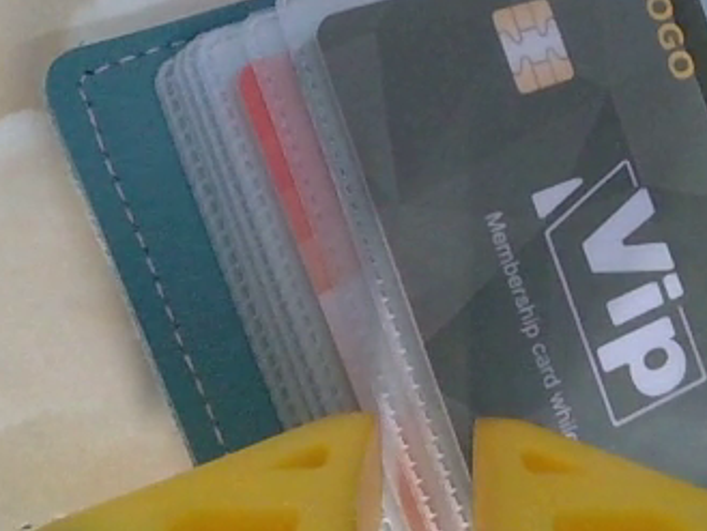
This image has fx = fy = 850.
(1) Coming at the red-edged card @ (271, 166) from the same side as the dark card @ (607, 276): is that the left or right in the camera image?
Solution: Right.
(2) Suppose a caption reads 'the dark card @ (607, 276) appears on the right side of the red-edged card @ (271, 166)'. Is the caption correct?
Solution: Yes.
